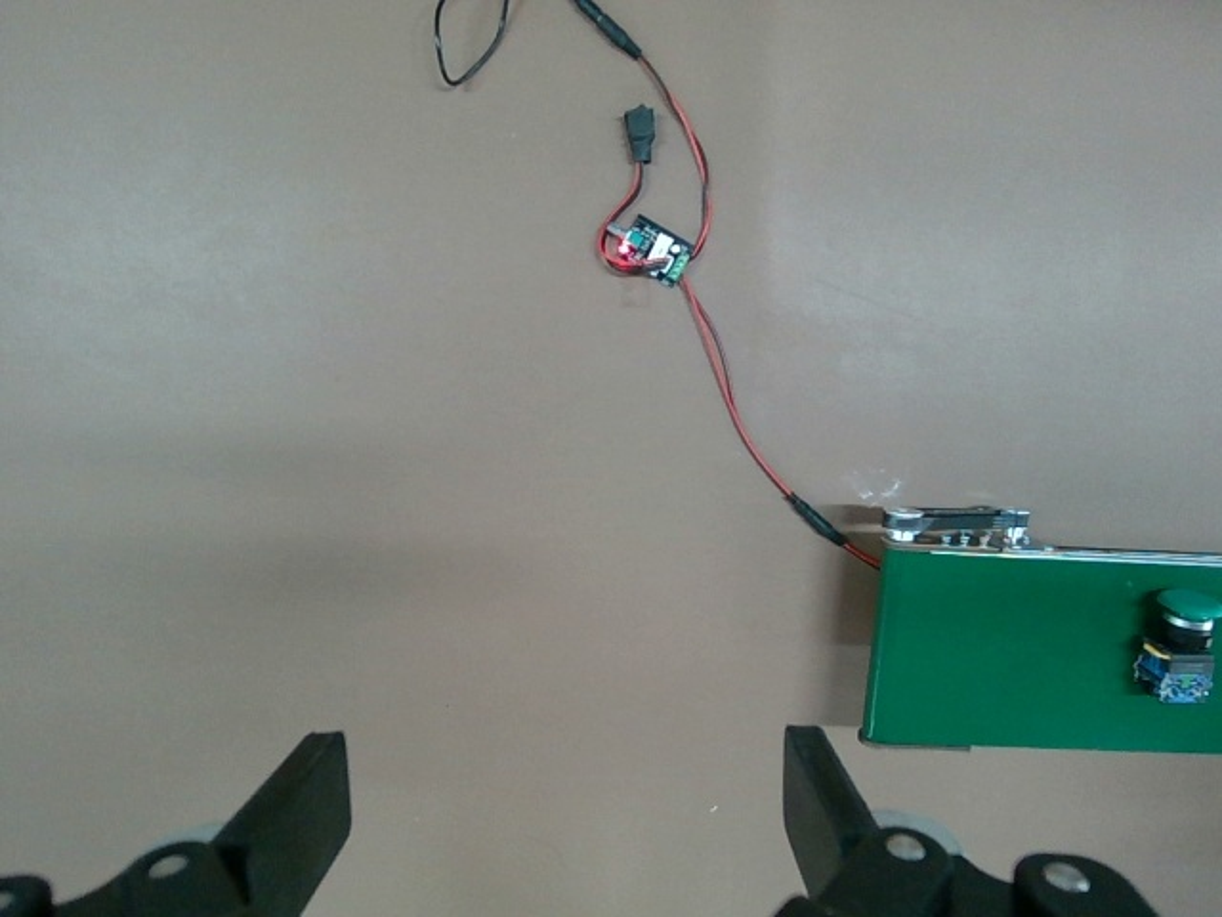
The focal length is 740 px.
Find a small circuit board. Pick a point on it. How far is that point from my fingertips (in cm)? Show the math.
Where the fingertips would meet: at (570, 746), depth ≈ 16.4 cm
Small circuit board: at (646, 243), depth ≈ 54.9 cm
Ahead = object depth − fingertip depth = 54.9 − 16.4 = 38.5 cm
Right of the fingertips ≈ 3.2 cm
Down from the fingertips ≈ -22.8 cm
Total distance = √(ahead² + right² + down²) = √(38.5² + 3.2² + (-22.8)²) = 44.9 cm
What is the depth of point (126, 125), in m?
0.53
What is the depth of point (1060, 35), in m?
0.55
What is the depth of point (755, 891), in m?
0.64
